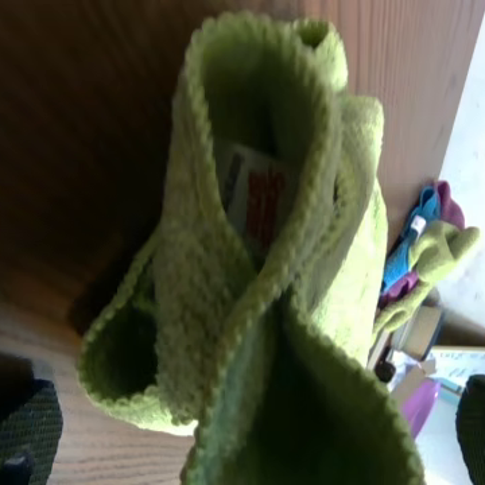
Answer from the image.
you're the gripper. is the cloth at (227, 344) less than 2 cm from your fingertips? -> no
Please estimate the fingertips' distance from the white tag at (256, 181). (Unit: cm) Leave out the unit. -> 4.7
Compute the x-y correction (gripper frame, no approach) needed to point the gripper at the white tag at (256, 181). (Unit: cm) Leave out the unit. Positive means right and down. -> (0.2, -4.6)
